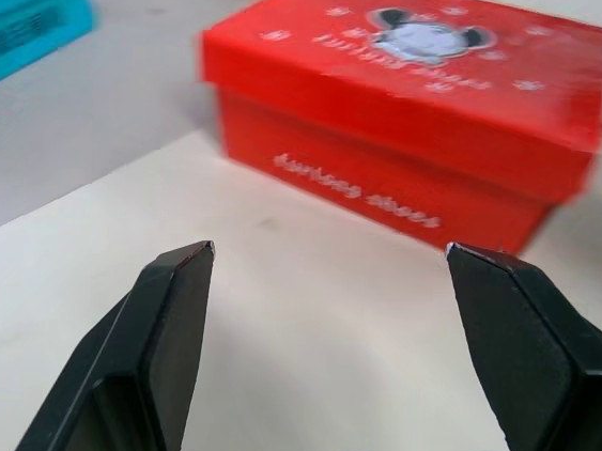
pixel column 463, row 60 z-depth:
8.7 in
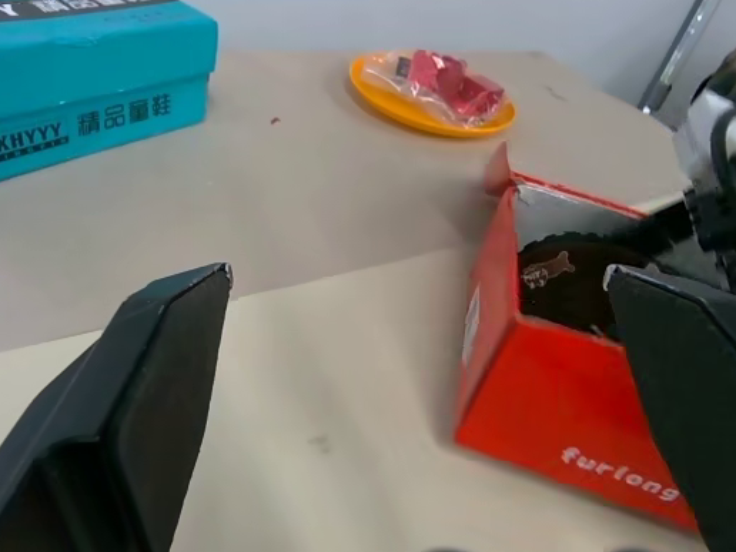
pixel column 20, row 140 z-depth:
14.4 in
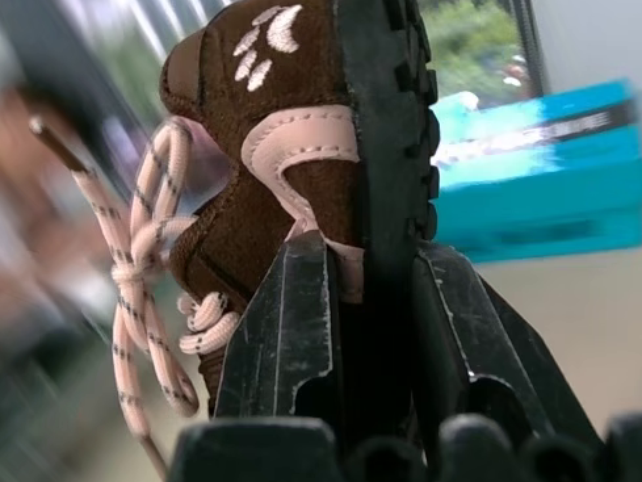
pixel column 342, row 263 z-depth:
3.4 in
